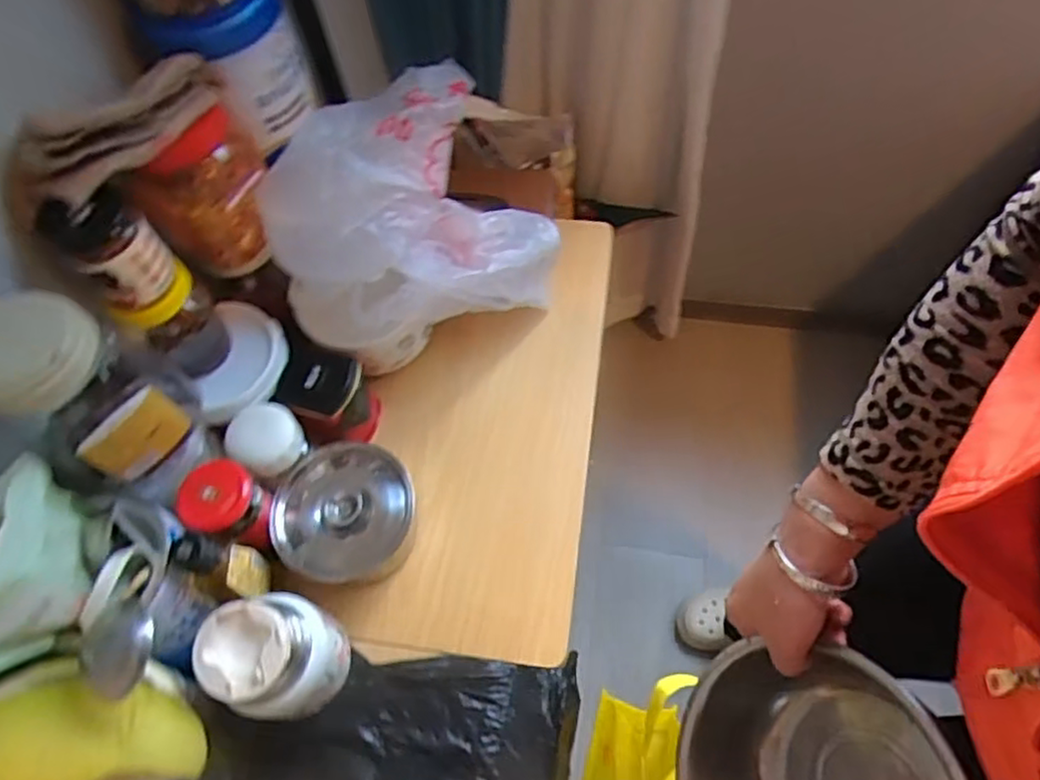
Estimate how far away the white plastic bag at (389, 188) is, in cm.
66.0
